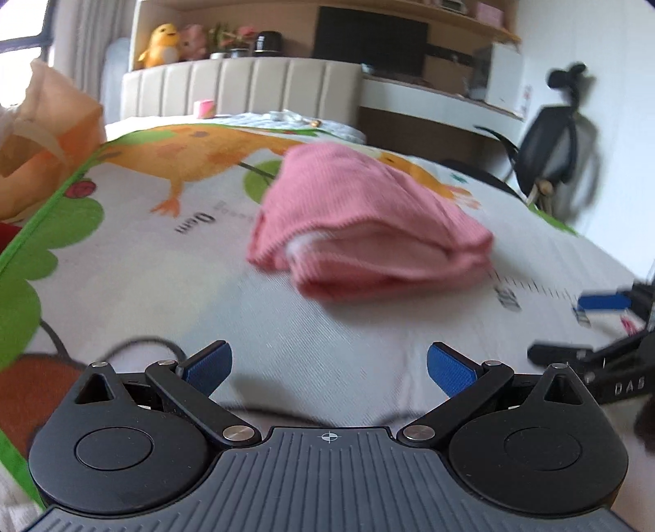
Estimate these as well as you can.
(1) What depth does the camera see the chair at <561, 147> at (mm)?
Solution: 780 mm
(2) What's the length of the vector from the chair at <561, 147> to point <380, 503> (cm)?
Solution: 118.3 cm
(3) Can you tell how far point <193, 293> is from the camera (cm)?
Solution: 19.8 cm
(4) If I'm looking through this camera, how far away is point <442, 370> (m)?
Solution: 0.124 m
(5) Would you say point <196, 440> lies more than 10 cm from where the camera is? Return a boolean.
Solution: False
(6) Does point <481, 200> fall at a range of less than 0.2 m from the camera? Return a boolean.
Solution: False
